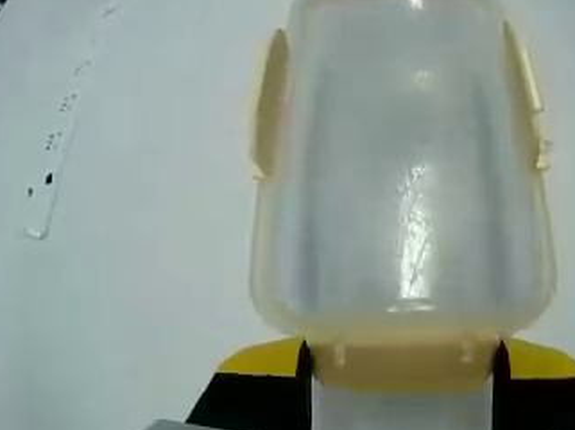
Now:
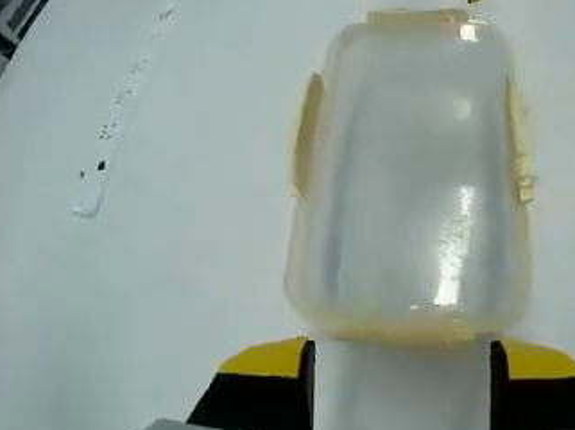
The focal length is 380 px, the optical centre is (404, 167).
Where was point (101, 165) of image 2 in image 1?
[48, 179]
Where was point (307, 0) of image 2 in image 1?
out of view
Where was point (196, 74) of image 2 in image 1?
[143, 67]
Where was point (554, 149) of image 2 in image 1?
[546, 111]
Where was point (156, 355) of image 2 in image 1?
[125, 387]
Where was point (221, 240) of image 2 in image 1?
[180, 248]
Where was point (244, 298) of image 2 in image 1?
[213, 312]
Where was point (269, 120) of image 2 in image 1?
[225, 107]
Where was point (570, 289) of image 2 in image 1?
out of view
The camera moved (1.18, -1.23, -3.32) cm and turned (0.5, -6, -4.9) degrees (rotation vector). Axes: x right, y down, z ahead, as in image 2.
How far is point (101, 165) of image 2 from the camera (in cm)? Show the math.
Same point in image 1: (48, 179)
Lens distortion: too large to triangulate
Depth ≈ 29.1 cm
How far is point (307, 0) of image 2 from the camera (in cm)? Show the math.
Same point in image 1: out of view, so can't triangulate
Depth ≈ 34.6 cm
